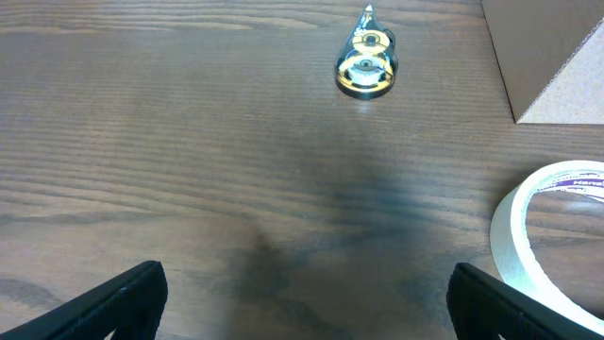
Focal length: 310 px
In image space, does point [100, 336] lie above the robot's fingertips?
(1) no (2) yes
1
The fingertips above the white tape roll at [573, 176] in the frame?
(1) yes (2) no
2
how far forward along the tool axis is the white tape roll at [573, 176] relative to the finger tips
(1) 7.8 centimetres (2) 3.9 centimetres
1
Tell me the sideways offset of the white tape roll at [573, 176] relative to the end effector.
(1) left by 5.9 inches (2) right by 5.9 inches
2
